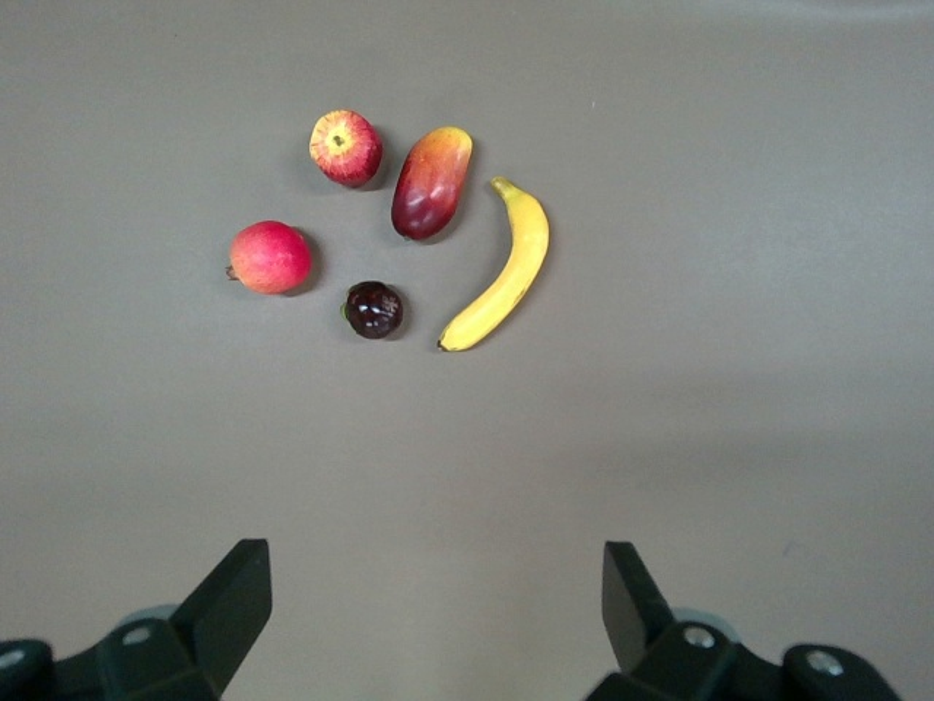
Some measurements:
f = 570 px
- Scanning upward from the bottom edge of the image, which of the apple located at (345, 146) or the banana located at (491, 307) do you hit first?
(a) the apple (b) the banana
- b
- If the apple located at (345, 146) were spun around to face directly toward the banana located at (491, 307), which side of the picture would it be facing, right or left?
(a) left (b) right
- b
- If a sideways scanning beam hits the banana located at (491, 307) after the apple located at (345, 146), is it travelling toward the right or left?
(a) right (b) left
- a
